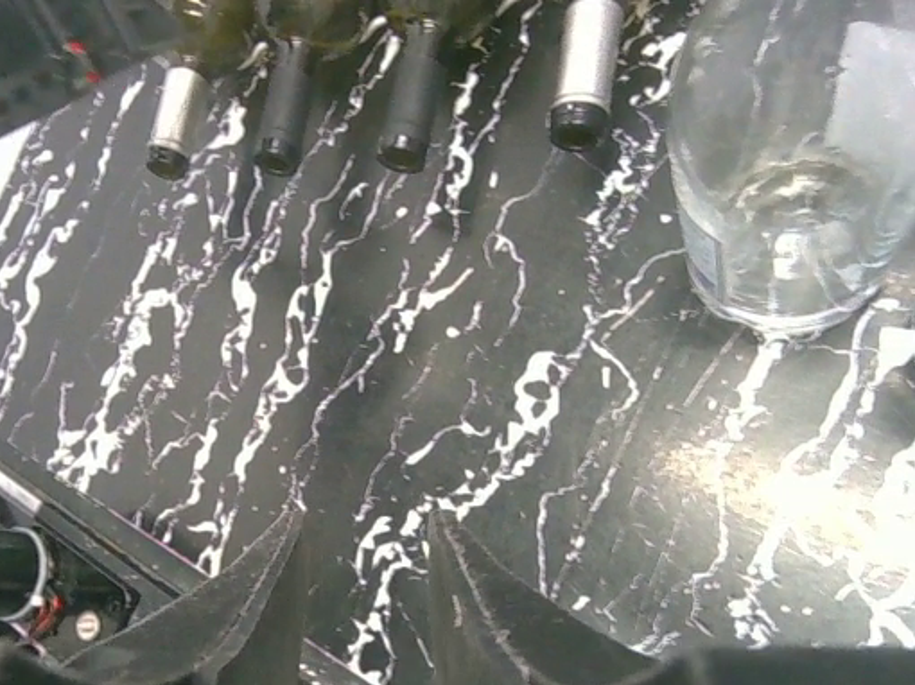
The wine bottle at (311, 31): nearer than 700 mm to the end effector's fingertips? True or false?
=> true
